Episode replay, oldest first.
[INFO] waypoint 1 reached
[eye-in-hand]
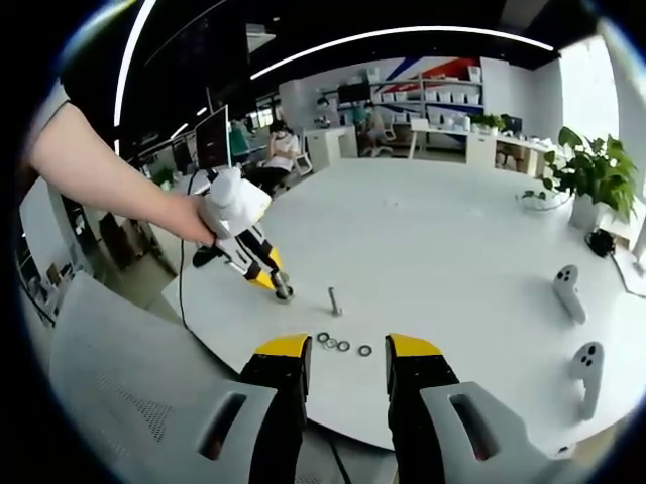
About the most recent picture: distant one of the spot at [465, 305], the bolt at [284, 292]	bolt at [284, 292]
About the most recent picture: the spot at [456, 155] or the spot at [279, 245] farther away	spot at [456, 155]
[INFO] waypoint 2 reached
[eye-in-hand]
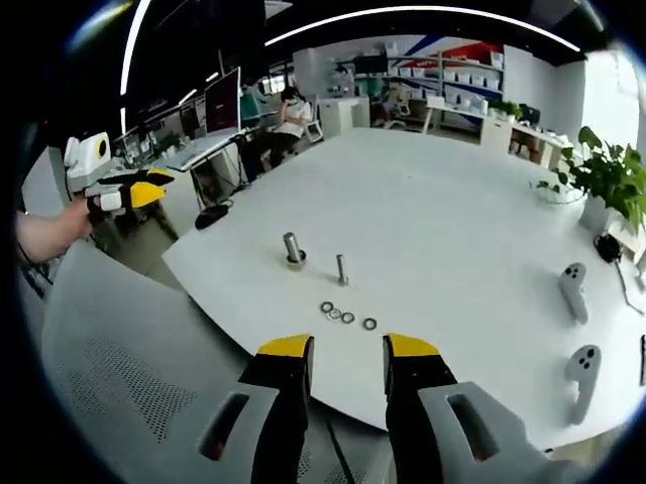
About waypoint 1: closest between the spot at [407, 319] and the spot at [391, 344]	spot at [391, 344]
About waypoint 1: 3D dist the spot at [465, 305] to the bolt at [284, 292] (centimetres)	31
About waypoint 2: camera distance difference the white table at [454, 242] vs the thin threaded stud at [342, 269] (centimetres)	6
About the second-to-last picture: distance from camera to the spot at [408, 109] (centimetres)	454
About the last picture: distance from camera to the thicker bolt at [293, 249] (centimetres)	34
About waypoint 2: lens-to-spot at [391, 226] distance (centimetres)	43
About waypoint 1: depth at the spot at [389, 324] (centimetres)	31
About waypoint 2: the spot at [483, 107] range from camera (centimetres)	206
